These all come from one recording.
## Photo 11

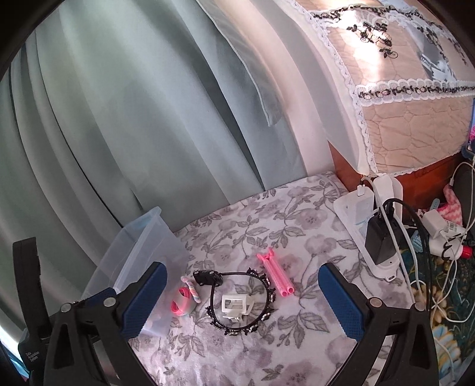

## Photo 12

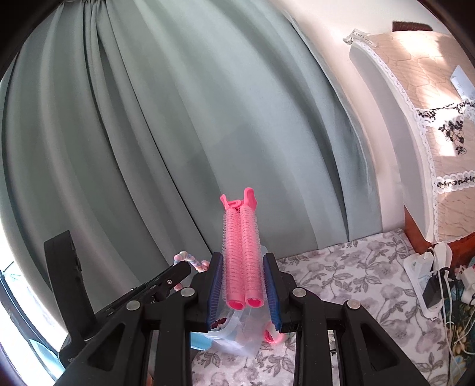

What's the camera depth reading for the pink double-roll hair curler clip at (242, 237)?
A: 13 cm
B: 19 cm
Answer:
A
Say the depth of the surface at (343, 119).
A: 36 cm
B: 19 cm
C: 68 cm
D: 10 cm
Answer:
A
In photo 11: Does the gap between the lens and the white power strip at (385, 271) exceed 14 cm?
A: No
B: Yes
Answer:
B
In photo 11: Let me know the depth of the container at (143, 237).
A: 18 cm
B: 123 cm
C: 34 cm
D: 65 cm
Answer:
C
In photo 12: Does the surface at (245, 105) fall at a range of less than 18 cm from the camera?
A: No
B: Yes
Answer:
A
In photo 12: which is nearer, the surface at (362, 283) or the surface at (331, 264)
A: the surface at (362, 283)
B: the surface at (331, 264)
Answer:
A
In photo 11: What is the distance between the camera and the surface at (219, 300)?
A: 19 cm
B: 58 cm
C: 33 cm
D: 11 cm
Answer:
C
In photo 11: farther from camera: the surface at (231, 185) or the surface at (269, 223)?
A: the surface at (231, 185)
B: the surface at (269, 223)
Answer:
A
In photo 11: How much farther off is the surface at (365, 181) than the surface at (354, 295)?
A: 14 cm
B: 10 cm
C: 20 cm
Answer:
C
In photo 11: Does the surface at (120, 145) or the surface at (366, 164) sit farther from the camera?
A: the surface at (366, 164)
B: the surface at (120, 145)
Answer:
B
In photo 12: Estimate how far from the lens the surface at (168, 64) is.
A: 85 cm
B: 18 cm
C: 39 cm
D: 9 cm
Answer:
C
